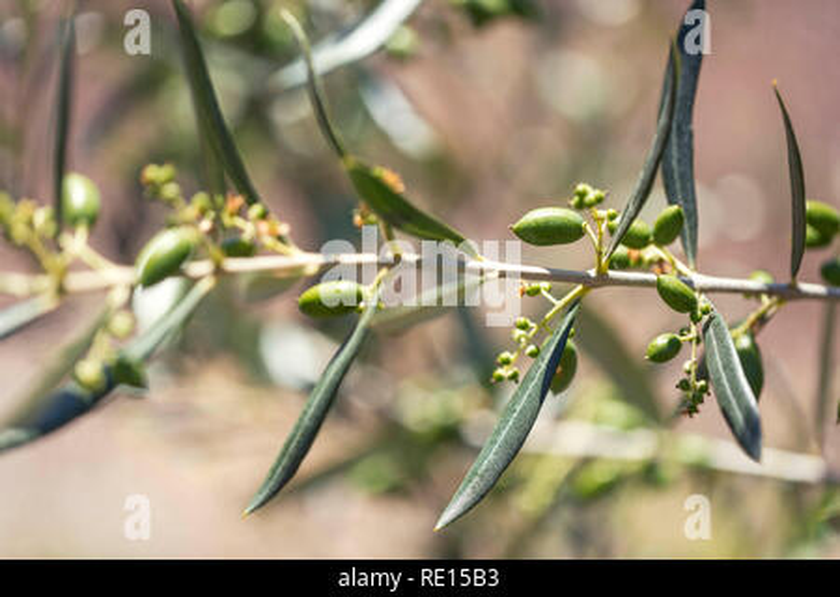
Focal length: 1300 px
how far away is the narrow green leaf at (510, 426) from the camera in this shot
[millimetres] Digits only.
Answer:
252
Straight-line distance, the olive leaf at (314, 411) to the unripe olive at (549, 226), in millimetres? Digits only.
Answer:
60
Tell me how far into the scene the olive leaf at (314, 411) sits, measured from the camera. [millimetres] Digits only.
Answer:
264
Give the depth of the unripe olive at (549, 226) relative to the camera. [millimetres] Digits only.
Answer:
259
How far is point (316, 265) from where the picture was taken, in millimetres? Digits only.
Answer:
289
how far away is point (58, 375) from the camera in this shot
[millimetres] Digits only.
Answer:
306
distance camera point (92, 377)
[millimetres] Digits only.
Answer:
294
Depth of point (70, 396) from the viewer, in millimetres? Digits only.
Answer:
298
